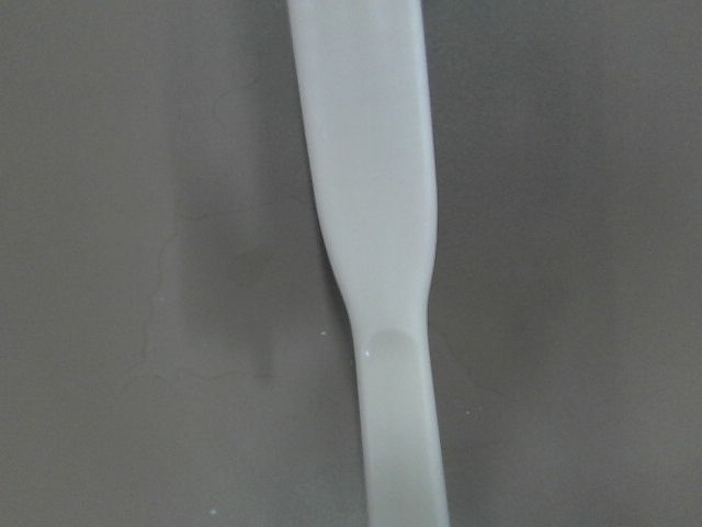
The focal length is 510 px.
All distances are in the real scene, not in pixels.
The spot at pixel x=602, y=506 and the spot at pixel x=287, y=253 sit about 7.0 inches from each other.
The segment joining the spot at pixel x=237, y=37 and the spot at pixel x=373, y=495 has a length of 8.0 inches.
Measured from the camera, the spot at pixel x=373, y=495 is 8.8 inches away.
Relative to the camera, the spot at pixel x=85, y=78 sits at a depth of 8.4 inches.
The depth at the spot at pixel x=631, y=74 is 7.8 inches.
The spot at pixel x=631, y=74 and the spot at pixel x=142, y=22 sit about 7.8 inches from each other.
